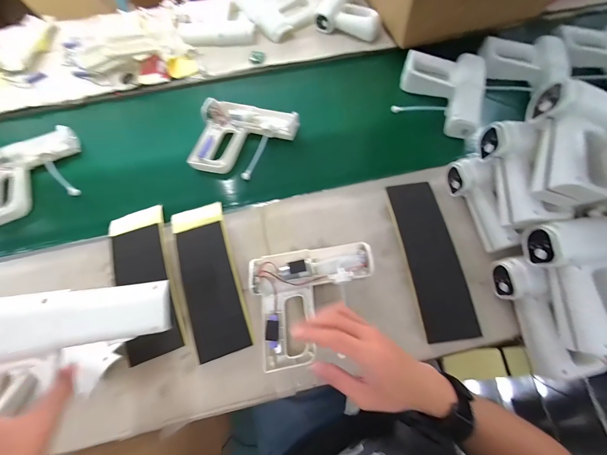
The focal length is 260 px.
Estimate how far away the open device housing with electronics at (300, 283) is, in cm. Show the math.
Edge pixels: (307, 249), (307, 365)
Real size ≈ 19.9 cm
Apparent size = 365 - 249 = 116 px
Depth = focal length · real size / apparent size = 260 · 19.9 / 116 = 44.6 cm
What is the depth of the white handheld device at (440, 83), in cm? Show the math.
Edge pixels: (463, 53), (463, 139)
Real size ≈ 20.2 cm
Apparent size = 139 - 53 = 86 px
Depth = focal length · real size / apparent size = 260 · 20.2 / 86 = 61.1 cm
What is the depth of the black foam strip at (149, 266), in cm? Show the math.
Edge pixels: (131, 213), (158, 357)
Real size ≈ 26.9 cm
Apparent size = √((158 - 131)² + (357 - 213)²) = 147 px
Depth = focal length · real size / apparent size = 260 · 26.9 / 147 = 47.6 cm
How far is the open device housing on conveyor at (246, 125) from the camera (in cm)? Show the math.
Edge pixels: (200, 110), (298, 130)
Real size ≈ 22.7 cm
Apparent size = √((298 - 200)² + (130 - 110)²) = 100 px
Depth = focal length · real size / apparent size = 260 · 22.7 / 100 = 59.0 cm
